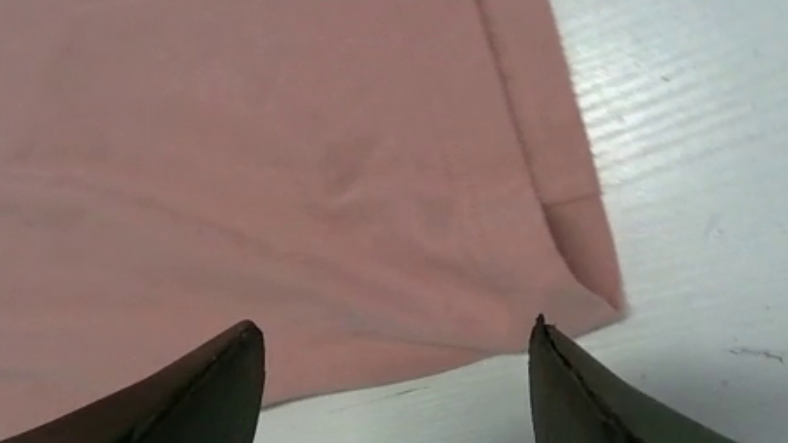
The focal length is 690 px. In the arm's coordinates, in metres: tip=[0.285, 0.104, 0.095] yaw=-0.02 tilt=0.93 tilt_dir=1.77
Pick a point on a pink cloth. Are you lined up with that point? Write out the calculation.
Pink cloth: pixel (197, 84)
Where the gripper would land if it went straight down: (476, 317)
Offset right in the picture ≈ -0.107 m
Offset up in the picture ≈ 0.085 m
Picture right, in the arm's axes = (cos(yaw), sin(yaw)) = (cos(-0.02), sin(-0.02)) = (1.000, -0.020)
Picture up, in the arm's axes = (-sin(yaw), cos(yaw)) = (0.020, 1.000)
Move = offset right × picture right + offset up × picture up = -0.107 × (1.000, -0.020) + 0.085 × (0.020, 1.000) = (-0.105, 0.087) m
New position = tip + move = (0.285, 0.104) + (-0.105, 0.087) = (0.180, 0.191) m
Length of the move = √((-0.105)² + 0.087²) = 0.136 m
Lined up (within 0.02 m)? 0.136 ≥ 0.02, so no
